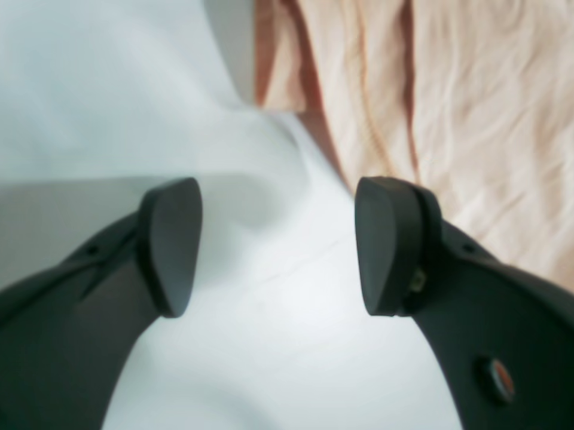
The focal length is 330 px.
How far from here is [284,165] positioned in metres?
0.12

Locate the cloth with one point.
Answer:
(496,120)

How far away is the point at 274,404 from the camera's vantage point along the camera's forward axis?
5.28 inches

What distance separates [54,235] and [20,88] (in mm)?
44

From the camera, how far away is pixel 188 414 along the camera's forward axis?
0.400 ft

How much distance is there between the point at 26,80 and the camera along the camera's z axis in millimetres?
94

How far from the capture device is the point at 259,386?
13.1 cm

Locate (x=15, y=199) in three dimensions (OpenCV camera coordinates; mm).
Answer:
(-82, -5, 97)

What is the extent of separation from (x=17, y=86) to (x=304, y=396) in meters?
0.15

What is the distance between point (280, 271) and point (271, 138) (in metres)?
0.05

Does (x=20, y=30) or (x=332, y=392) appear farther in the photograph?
(x=332, y=392)

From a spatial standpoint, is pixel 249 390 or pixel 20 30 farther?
pixel 249 390

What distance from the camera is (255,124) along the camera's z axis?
0.12 m

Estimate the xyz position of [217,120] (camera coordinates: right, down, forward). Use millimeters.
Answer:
(-24, -33, 115)

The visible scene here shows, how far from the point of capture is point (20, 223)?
0.10 metres

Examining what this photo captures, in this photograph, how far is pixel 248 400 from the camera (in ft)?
0.43
